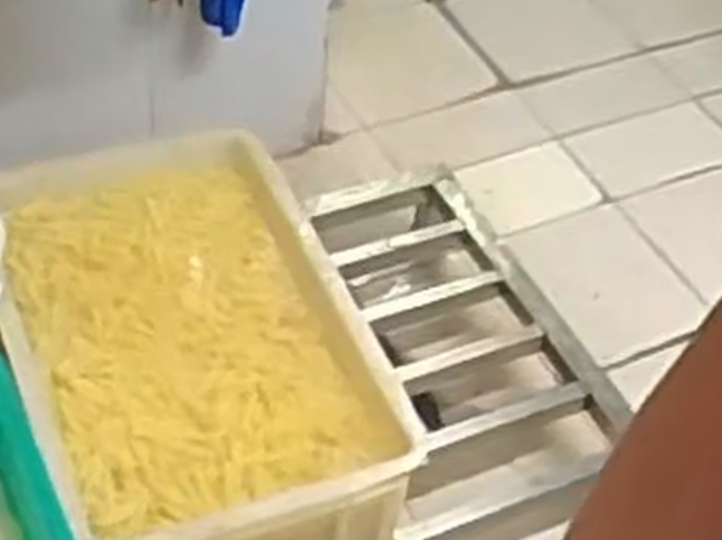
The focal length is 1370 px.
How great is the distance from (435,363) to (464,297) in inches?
5.97

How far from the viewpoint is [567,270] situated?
2076 millimetres

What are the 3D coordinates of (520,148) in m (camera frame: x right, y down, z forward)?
(0.265, -0.202, 2.265)

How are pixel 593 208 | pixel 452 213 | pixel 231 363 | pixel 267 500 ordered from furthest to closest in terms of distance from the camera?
pixel 593 208 → pixel 452 213 → pixel 231 363 → pixel 267 500

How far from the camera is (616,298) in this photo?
2.051 m

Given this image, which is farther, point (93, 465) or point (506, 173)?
point (506, 173)

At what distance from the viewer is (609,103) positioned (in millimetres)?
2346

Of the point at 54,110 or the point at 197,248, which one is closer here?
the point at 197,248

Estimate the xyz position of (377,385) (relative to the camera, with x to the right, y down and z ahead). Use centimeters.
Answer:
(1.9, 13.2, 156.4)

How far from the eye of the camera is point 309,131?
86.44 inches

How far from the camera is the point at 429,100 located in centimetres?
231.6

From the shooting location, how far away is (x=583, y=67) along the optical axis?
2431 millimetres

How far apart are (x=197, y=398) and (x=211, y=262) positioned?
196mm

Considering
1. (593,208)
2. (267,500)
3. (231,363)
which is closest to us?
(267,500)

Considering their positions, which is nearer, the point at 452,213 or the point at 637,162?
the point at 452,213

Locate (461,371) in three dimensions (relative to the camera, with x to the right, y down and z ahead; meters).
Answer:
(0.128, 0.129, 1.748)

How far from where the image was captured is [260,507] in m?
1.330

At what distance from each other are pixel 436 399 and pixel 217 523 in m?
0.531

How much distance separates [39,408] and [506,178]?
0.991 meters

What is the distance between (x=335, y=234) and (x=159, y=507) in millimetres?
612

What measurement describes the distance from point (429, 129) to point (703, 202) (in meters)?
0.458

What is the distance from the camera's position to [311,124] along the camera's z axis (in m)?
2.193

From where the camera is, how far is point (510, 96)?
2339mm
